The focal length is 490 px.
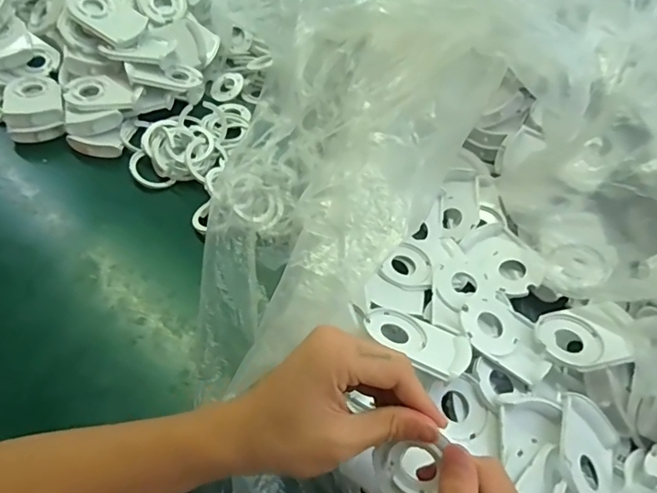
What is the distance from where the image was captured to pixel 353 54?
0.47 metres

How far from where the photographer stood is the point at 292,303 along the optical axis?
372 millimetres

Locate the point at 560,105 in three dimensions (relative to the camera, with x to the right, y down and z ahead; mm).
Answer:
(213, -129, 455)

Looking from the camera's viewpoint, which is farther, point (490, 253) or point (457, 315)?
point (490, 253)

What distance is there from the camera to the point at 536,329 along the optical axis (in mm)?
418

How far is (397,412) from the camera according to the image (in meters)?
0.27

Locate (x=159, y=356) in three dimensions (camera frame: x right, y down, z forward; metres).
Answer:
(-0.140, 0.091, 0.398)

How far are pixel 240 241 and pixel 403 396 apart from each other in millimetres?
215

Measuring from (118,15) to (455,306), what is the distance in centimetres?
48.8

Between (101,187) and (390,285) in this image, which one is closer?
(390,285)

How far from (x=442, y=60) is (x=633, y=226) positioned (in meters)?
0.27

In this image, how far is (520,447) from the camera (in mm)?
360

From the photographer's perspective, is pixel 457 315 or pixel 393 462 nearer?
pixel 393 462

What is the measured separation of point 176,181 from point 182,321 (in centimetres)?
16.9

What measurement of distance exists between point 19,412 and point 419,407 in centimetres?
29.7

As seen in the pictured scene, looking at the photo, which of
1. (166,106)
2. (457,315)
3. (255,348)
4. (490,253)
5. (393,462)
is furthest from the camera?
(166,106)

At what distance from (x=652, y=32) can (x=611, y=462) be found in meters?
0.43

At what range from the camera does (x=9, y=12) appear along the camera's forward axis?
22.51 inches

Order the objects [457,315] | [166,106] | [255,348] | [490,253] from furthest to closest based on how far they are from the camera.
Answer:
[166,106], [490,253], [457,315], [255,348]

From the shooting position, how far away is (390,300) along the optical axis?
43.2 centimetres

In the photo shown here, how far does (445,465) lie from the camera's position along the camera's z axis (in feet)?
0.88

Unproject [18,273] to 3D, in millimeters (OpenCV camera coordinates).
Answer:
(-274, 24, 421)

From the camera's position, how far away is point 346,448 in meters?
0.26
